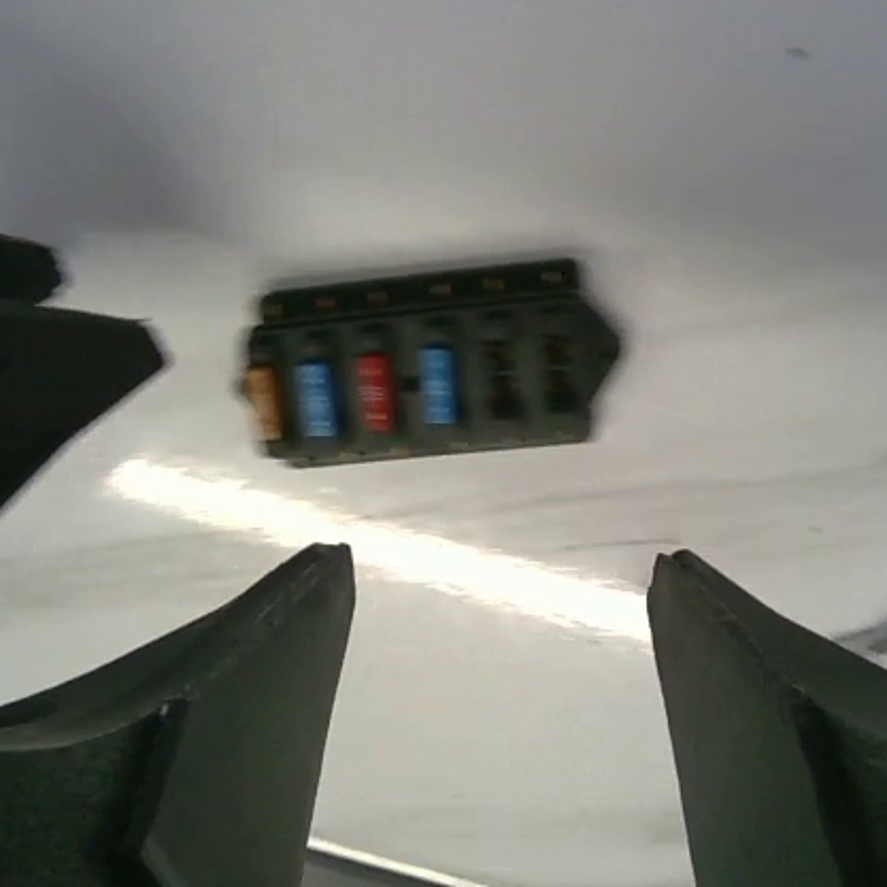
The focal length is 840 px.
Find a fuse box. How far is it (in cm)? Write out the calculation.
Position in the image: (483, 358)
Edges: (242, 379), (620, 345)
Size in the image = sqrt((620 - 242)^2 + (379 - 345)^2) = 380 px
Physical size ≈ 10.6 cm
Distance = focal length * physical size / size in the image = 840 * 10.6 / 380 = 23.4 cm
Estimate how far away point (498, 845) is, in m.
0.299
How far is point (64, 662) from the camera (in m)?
0.290
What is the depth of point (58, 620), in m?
0.285
